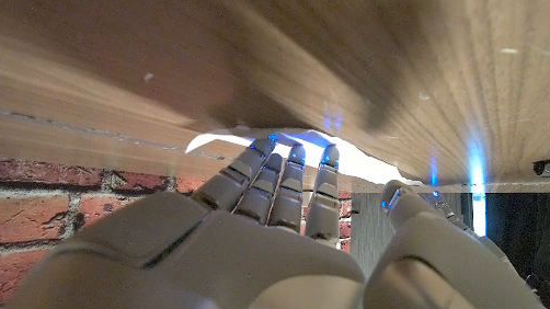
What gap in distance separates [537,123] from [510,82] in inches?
3.69

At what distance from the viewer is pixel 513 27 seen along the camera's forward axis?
7.4 cm

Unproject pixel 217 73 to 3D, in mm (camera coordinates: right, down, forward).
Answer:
(-25, -33, 117)

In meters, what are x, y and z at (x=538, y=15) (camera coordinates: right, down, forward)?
(0.082, -0.040, 0.068)

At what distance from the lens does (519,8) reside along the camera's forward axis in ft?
0.217

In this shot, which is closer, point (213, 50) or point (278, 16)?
point (278, 16)

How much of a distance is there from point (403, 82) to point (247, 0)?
81 mm

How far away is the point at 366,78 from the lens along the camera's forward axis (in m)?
0.112

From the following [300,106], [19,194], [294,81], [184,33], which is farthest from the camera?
[19,194]

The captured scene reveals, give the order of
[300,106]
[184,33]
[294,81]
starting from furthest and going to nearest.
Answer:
[300,106], [294,81], [184,33]

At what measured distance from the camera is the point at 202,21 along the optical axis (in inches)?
3.37

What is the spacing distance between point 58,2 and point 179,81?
47mm

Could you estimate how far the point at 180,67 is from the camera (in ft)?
0.374

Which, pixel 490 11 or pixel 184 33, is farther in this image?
pixel 184 33

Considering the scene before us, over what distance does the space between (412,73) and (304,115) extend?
0.232 ft

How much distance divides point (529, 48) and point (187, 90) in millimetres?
151

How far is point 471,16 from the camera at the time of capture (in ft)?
0.234

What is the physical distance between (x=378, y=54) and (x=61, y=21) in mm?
110

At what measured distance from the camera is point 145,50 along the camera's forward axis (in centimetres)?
10.5

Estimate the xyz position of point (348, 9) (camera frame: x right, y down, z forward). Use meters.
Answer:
(0.023, -0.041, 0.074)

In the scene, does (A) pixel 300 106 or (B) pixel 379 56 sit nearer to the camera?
(B) pixel 379 56

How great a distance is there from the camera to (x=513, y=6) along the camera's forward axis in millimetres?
66

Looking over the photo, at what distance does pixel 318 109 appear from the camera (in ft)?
0.489
